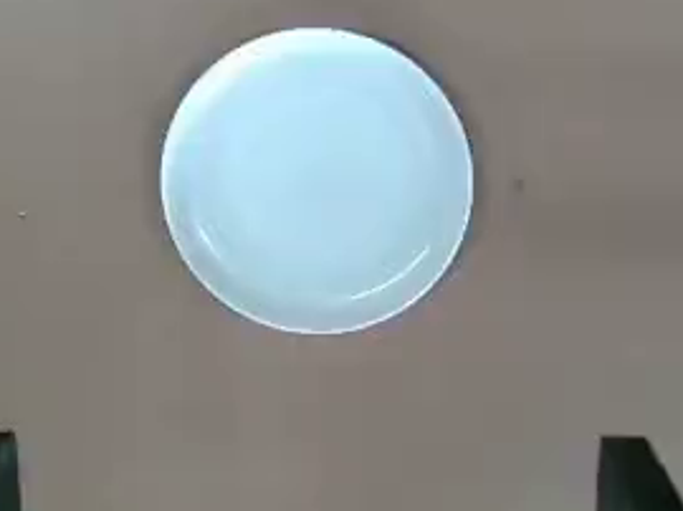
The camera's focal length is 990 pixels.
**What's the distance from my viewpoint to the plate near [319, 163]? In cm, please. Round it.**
59

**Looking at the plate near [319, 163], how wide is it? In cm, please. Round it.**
18

